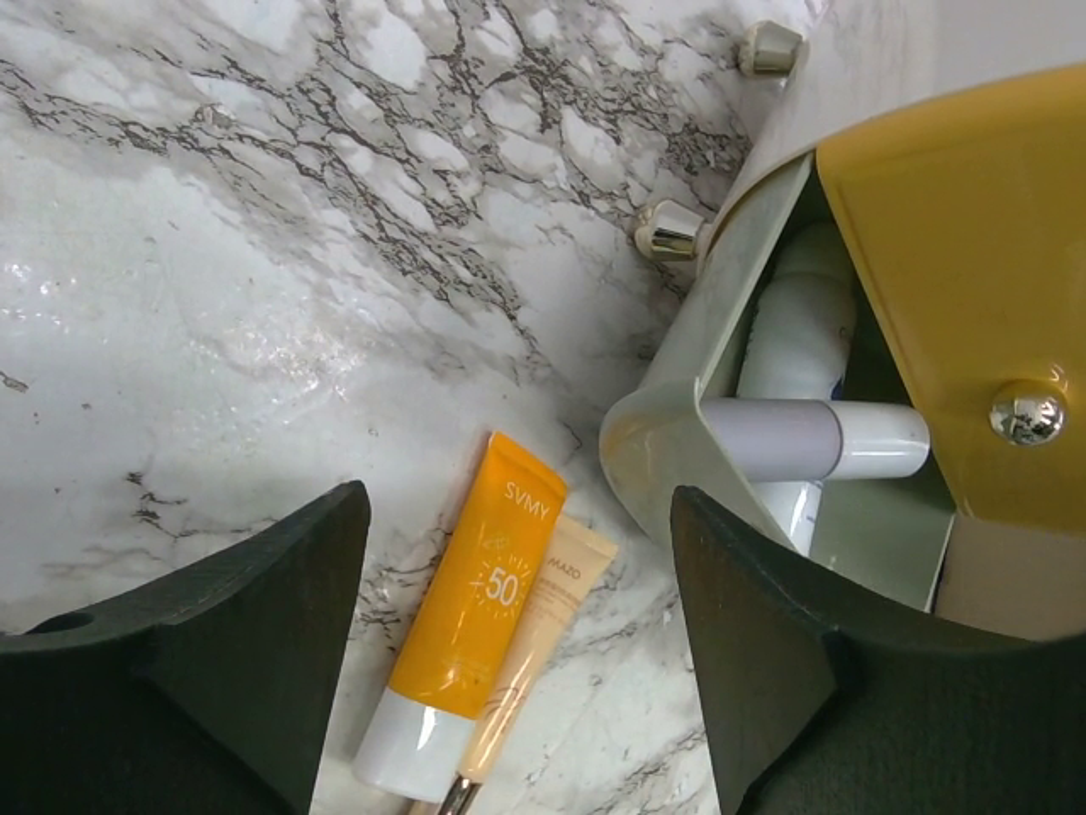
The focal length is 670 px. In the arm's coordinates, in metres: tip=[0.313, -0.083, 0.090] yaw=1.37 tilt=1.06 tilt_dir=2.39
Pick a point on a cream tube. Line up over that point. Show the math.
Cream tube: pixel (579, 556)
Where the gripper would land: (355, 470)
Error right in the picture ≈ 0.086 m
Error up in the picture ≈ -0.039 m
Picture right, in the arm's axes = (cos(yaw), sin(yaw)) = (cos(1.37), sin(1.37)) = (0.199, 0.980)
Picture up, in the arm's axes = (-sin(yaw), cos(yaw)) = (-0.980, 0.199)
Move = error right × picture right + error up × picture up = 0.086 × (0.199, 0.980) + (-0.039) × (-0.980, 0.199) = (0.055, 0.077) m
New position = tip + move = (0.313, -0.083) + (0.055, 0.077) = (0.368, -0.006) m
Distance to move = √(0.055² + 0.077²) = 0.095 m
Already lined up (within 0.02 m)? 0.095 ≥ 0.02, so no
